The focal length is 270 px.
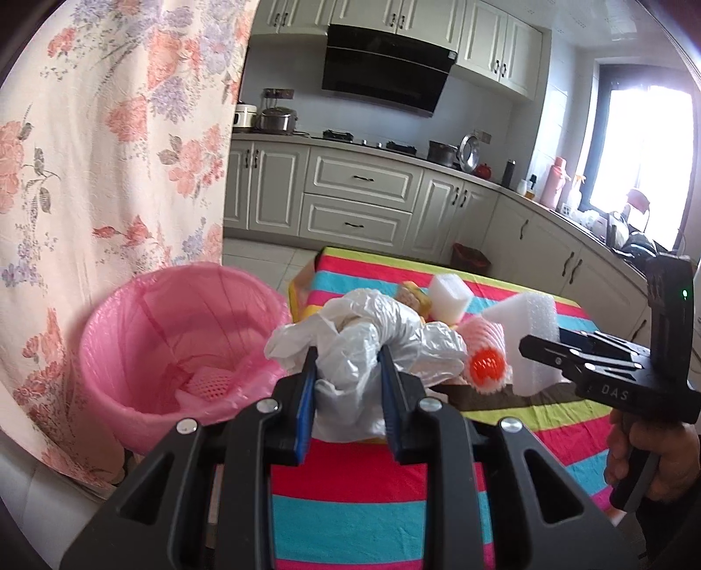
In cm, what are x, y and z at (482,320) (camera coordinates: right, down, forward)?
(12.0, 2.9, 22.1)

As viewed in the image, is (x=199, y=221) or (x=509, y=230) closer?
(x=199, y=221)

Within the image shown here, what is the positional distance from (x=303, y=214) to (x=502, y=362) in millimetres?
1761

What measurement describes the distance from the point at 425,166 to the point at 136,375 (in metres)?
1.777

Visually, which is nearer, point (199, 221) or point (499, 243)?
point (199, 221)

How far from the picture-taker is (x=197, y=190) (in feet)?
1.515

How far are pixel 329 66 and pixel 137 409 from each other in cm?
220.1

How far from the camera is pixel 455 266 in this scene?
1.776m

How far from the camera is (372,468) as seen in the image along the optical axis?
0.223 metres

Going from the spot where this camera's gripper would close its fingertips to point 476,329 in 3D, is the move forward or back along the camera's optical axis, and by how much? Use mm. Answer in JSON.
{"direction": "forward", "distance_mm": 82}

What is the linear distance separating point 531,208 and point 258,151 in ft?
5.758

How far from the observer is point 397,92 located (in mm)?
1642

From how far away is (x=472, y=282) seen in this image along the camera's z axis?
597 millimetres

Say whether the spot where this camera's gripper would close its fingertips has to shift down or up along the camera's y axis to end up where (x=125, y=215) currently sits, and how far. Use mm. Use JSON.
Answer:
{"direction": "up", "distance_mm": 131}

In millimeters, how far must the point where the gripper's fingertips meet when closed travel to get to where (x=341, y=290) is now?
342

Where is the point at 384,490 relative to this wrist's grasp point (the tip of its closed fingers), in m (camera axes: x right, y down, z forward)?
(0.035, 0.158, 0.073)

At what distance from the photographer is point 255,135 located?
1.499 meters

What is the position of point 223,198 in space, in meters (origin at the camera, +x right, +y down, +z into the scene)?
(-0.307, -0.221, 0.587)

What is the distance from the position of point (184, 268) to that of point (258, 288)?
114 mm

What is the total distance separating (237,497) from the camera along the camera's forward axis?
1.67 inches

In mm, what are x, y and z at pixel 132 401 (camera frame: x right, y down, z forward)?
(-283, 148, 246)

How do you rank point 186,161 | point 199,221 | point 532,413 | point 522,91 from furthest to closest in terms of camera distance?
point 522,91 > point 199,221 > point 186,161 > point 532,413

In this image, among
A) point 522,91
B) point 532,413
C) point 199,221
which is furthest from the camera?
point 522,91

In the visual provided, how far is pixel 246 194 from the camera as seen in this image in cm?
172.3

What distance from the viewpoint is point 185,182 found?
0.407 metres

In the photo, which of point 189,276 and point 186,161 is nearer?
point 189,276

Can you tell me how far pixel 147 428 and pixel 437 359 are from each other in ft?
0.678
